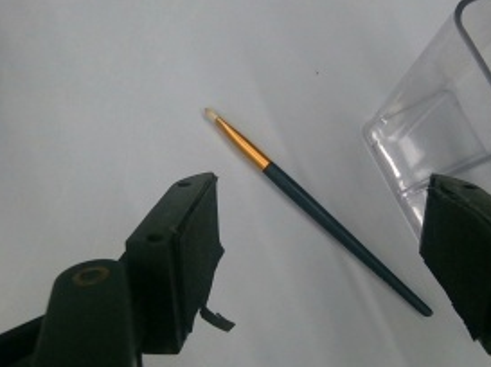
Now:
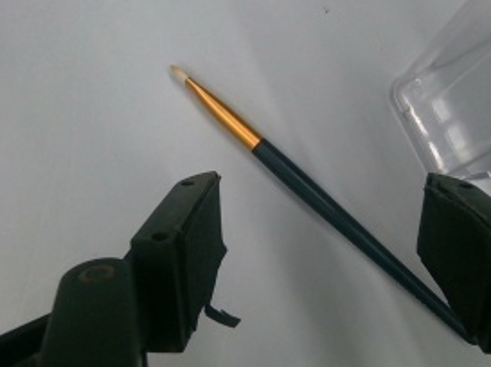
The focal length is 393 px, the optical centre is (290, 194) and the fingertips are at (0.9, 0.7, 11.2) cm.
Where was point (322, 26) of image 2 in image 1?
[314, 83]
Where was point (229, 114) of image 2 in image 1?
[247, 144]
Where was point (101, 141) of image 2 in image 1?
[150, 162]
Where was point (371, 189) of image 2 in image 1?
[352, 205]
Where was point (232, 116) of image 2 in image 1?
[250, 145]
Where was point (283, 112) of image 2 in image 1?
[286, 143]
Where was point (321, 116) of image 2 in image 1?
[313, 147]
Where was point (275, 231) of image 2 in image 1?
[281, 234]
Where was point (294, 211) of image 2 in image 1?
[294, 218]
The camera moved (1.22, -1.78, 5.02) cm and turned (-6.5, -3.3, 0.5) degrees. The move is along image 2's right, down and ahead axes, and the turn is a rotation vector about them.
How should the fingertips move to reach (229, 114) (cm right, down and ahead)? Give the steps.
In image 1: (247, 144)
Lens distortion: small
Corrected for the turn = (247, 144) rotated by (6.5, 3.3, -0.5) degrees = (269, 98)
Parallax in x = 269 - 229 = 40 px
Pixels from centre = 269 - 290 = -21 px
Depth = (focal length × move right - pixels from centre × move ahead) / parallax = (393 × 1.22 - (-21) × 5.02) / 40 = (479.46 - (-105.42)) / 40 = 584.88 / 40 = 14.6 cm
Right of the camera = (x - centre x) × depth / focal length = (229 - 290) × 14.6 / 393 = -2.3 cm
Down from the camera = (y - centre y) × depth / focal length = (114 - 194) × 14.6 / 393 = -3.0 cm
From the fingertips = (right, down, depth) - fingertips = (-2.3, -3.0, 14.6) - (0.9, 0.7, 11.2) = (-3.2, -3.7, 3.4) cm
Would closing now pinch that exact spot? no
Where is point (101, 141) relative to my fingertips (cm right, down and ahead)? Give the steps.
In image 1: (150, 162)
Lens distortion: small
Corrected for the turn = (150, 162) rotated by (6.5, 3.3, -0.5) degrees = (173, 119)
Parallax in x = 173 - 101 = 72 px
Pixels from centre = 173 - 290 = -117 px
Depth = (focal length × move right - pixels from centre × move ahead) / parallax = (393 × 1.22 - (-117) × 5.02) / 72 = (479.46 - (-587.34)) / 72 = 1066.8 / 72 = 14.8 cm
Right of the camera = (x - centre x) × depth / focal length = (101 - 290) × 14.8 / 393 = -7.1 cm
Down from the camera = (y - centre y) × depth / focal length = (141 - 194) × 14.8 / 393 = -2.0 cm
From the fingertips = (right, down, depth) - fingertips = (-7.1, -2.0, 14.8) - (0.9, 0.7, 11.2) = (-8.0, -2.7, 3.6) cm
Would closing now pinch that exact spot? no
